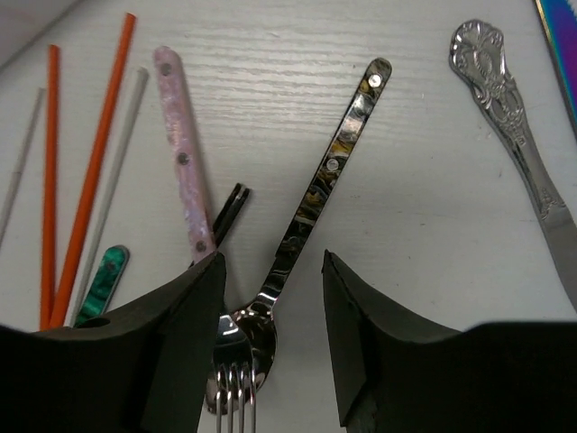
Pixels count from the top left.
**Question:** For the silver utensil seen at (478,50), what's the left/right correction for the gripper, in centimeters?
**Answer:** right 10.1 cm

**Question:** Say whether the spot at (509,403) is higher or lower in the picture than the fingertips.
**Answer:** lower

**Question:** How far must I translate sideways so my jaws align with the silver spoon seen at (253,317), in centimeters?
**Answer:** left 1.4 cm

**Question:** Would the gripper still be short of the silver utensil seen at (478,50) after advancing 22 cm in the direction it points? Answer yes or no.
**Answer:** no

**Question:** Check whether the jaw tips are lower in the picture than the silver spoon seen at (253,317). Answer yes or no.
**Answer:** no

